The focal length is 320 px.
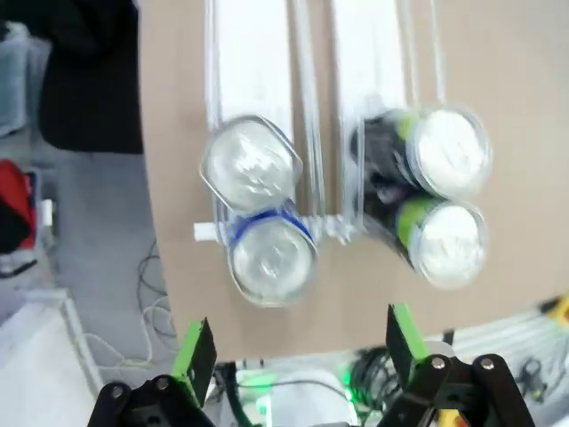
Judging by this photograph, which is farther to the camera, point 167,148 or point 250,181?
point 167,148

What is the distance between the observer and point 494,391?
7.2 centimetres

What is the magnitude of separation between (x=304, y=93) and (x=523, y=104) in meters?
0.28

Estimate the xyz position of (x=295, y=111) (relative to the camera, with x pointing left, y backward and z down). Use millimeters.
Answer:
(-10, -296, -101)

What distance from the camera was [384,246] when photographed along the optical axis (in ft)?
1.12

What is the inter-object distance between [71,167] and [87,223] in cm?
24.9

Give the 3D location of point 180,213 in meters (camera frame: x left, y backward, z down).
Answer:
(0.106, -0.313, -0.005)

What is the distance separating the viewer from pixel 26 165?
3.645 feet

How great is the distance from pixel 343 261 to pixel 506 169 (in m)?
0.24

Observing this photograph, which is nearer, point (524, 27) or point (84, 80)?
point (524, 27)

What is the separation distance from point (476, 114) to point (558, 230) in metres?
0.24

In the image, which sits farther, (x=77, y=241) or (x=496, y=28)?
(x=77, y=241)

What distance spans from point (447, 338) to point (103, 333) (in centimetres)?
144.0

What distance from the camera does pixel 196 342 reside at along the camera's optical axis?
11.6 cm

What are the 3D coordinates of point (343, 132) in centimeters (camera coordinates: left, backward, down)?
(-5.6, -30.0, -8.2)

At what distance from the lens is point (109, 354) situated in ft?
4.37

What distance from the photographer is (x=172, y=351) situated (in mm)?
1344

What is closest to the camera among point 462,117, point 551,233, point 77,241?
point 462,117

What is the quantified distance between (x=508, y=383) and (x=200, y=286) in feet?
1.02

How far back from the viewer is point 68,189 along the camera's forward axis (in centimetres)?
115.8

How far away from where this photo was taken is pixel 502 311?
0.38 meters

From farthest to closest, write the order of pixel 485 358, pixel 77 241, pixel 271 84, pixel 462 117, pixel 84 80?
pixel 77 241
pixel 84 80
pixel 271 84
pixel 462 117
pixel 485 358

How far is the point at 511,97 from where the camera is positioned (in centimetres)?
30.9
